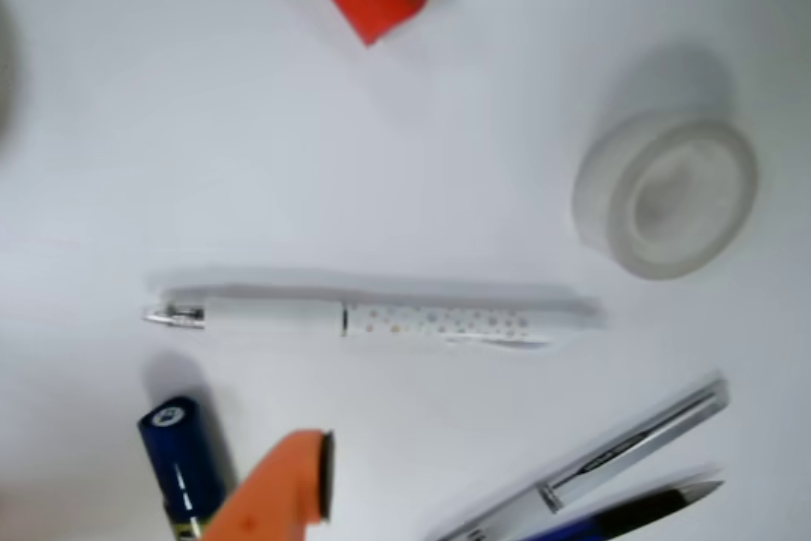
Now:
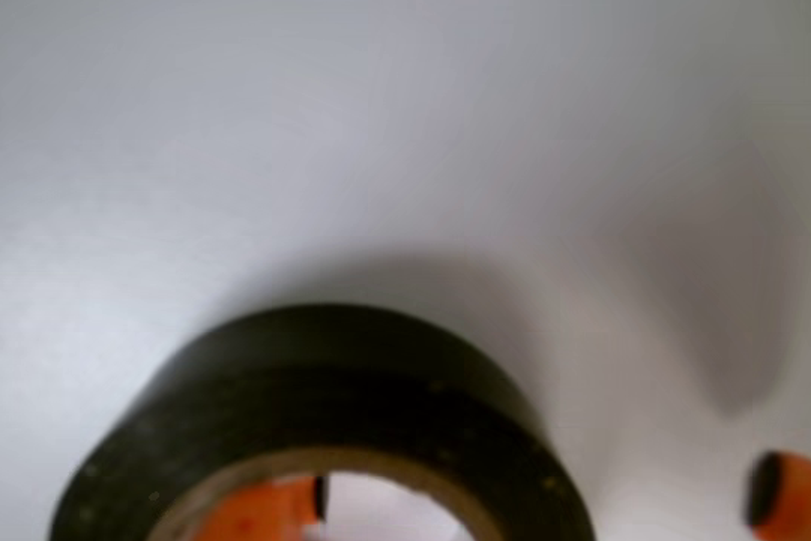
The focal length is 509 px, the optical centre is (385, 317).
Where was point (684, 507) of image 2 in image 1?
[71, 138]
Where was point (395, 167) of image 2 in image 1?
out of view
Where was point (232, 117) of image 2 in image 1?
out of view
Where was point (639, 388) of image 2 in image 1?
[18, 31]
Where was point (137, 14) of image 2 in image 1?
out of view
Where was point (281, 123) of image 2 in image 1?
out of view
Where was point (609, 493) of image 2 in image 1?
[15, 113]
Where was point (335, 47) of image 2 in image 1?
out of view
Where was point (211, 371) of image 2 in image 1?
out of view
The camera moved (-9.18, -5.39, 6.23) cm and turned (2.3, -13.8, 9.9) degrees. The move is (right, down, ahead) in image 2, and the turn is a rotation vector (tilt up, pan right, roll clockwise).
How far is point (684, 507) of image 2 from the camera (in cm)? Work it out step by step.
In image 1: (71, 138)
Lens distortion: small
Corrected for the turn = (71, 138) rotated by (-2.3, 13.8, -9.9) degrees = (202, 219)
Parallax in x = 202 - 684 = -482 px
Pixels from centre = 202 - 385 = -183 px
Depth = (focal length * move right - pixels from centre * move ahead) / parallax = (509 * (-9.18) - (-183) * 6.23) / (-482) = (-4672.62 - (-1140.09)) / (-482) = -3532.53 / (-482) = 7.3 cm
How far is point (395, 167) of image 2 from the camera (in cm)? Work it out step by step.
In image 1: out of view, so can't triangulate
Estimated depth ~ 5.3 cm
